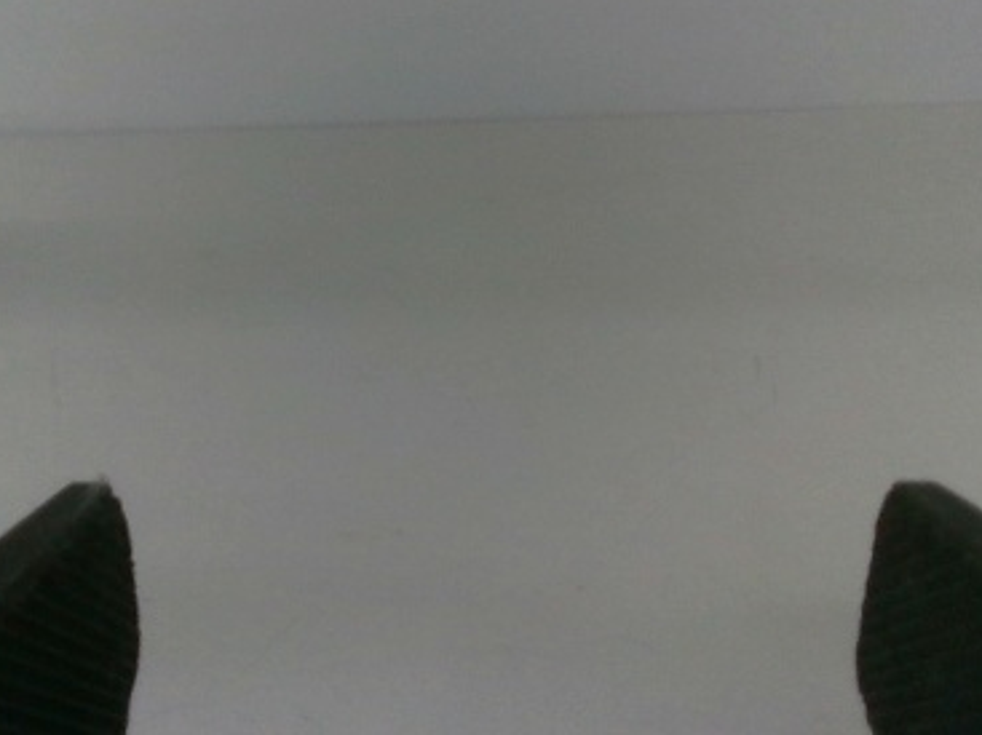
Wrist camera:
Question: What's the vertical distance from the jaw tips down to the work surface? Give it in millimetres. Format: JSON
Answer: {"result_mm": 163}

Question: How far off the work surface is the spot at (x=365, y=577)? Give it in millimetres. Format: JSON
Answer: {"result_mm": 0}

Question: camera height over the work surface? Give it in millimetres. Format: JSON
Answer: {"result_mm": 248}

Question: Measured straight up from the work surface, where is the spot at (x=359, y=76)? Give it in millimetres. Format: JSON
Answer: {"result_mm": 28}

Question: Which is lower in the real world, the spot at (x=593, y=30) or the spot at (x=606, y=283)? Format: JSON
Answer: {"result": "spot at (x=606, y=283)"}

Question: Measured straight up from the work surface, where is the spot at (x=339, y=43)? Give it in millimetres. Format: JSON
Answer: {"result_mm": 47}

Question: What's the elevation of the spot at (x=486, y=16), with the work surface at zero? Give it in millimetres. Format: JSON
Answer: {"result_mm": 58}

